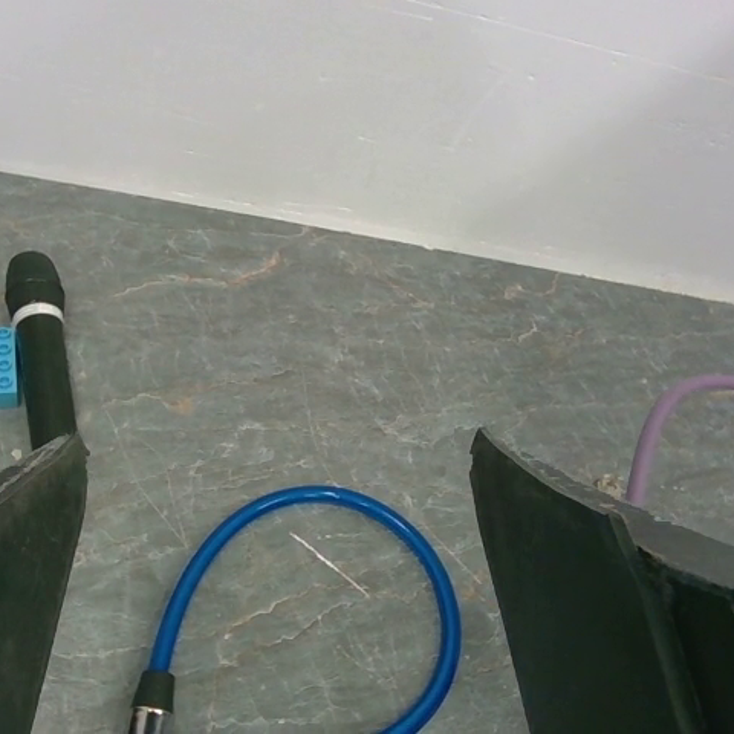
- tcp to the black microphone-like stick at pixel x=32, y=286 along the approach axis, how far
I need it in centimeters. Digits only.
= 29.6
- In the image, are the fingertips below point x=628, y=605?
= no
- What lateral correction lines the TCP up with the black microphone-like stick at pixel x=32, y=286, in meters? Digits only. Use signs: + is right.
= -0.195
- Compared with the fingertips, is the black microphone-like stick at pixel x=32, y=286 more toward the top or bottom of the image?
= top
